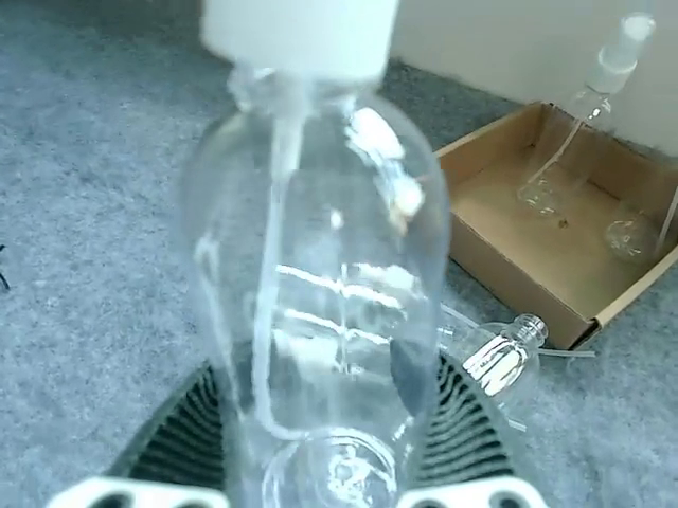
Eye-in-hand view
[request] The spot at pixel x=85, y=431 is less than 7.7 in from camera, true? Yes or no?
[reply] no
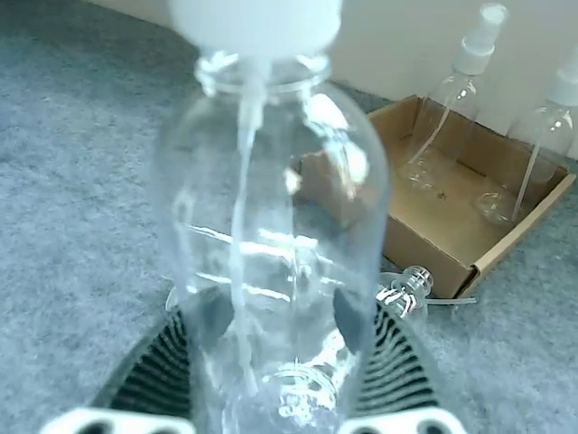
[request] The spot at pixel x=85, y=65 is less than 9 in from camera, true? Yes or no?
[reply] no
